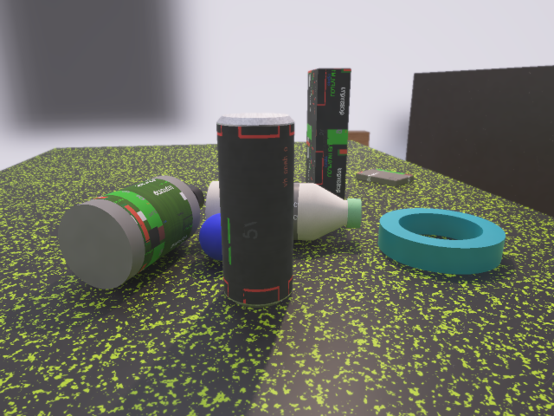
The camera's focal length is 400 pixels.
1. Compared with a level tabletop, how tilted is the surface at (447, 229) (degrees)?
roughly 90 degrees
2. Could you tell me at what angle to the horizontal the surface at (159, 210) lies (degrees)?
roughly 56 degrees
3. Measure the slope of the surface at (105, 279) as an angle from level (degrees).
roughly 90 degrees
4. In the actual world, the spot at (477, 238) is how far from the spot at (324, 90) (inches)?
roughly 9 inches
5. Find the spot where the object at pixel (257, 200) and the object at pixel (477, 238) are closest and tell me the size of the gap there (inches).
roughly 4 inches
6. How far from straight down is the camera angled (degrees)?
roughly 73 degrees
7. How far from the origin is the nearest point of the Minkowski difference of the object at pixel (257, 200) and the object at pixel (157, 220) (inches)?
roughly 2 inches
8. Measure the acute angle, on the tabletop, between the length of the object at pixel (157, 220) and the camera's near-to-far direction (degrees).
roughly 18 degrees
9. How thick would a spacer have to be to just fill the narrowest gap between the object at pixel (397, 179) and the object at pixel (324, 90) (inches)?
roughly 4 inches
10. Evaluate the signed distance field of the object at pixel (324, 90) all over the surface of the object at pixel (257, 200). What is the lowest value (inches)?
roughly 7 inches
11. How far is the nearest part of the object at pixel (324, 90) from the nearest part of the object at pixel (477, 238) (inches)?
roughly 3 inches
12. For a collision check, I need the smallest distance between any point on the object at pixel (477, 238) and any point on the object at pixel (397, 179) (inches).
roughly 7 inches
